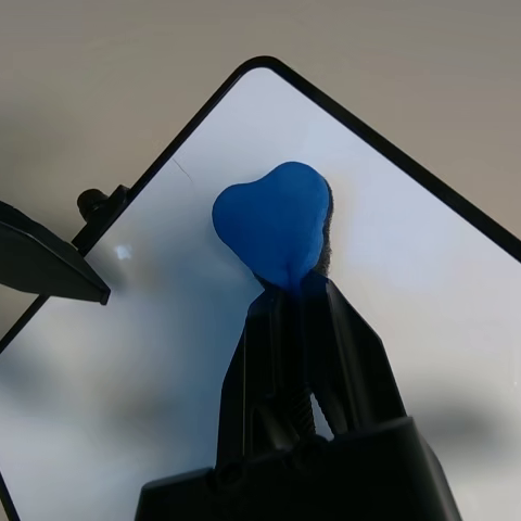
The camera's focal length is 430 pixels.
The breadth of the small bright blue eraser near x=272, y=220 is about 3.8 cm.
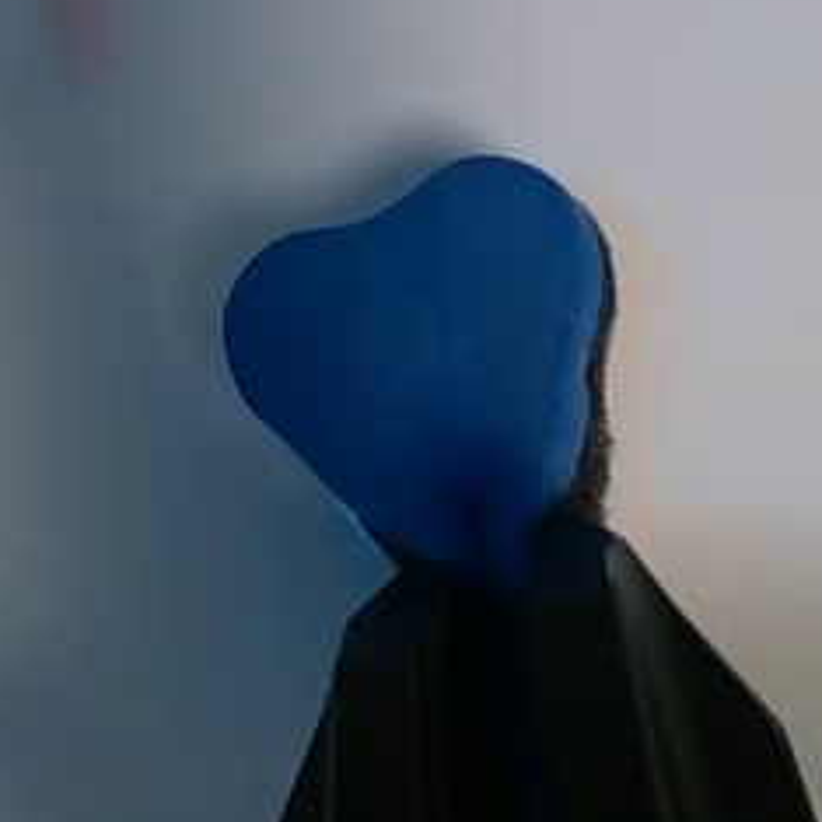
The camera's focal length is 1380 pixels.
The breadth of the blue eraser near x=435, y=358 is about 3.7 cm.
